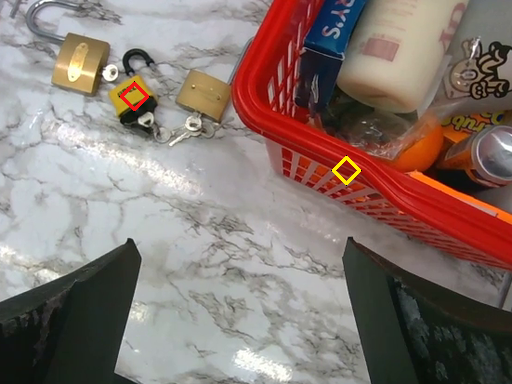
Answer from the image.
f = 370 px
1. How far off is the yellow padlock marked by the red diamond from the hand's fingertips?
12.9 inches
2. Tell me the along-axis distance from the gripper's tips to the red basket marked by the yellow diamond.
2.5 inches
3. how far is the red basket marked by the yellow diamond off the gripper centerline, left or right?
2.3 inches to the right
